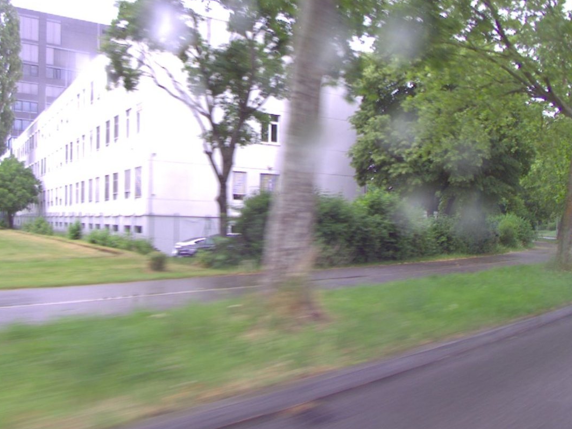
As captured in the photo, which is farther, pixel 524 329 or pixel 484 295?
pixel 484 295

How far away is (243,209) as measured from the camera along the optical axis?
17.4 meters

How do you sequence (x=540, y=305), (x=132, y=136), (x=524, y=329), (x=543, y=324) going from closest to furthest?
(x=524, y=329), (x=543, y=324), (x=540, y=305), (x=132, y=136)

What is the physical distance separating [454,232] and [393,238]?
881 cm

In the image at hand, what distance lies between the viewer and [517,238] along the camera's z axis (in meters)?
43.6

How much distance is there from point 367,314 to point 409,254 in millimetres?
17427

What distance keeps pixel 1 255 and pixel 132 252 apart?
471cm

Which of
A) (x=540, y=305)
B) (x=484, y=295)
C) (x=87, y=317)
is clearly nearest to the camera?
(x=87, y=317)

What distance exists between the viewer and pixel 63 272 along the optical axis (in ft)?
44.1

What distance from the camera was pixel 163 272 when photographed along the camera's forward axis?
46.4 ft

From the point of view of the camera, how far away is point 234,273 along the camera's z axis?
599 inches

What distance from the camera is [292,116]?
7878 millimetres

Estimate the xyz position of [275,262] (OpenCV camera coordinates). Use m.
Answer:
(-0.16, 0.69, 7.86)

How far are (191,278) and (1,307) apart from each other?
18.3 feet

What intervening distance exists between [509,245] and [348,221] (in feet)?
82.6

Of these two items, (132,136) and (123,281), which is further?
(132,136)

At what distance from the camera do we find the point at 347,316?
8.21 meters

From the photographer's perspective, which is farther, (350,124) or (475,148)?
(350,124)

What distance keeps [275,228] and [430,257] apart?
18.8m

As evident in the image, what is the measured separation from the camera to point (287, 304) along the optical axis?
24.5 ft

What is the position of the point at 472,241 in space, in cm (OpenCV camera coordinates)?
(1088, 159, 3288)

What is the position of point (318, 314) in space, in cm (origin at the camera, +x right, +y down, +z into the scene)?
(48, 142, 797)

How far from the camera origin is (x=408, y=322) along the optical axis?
26.7ft
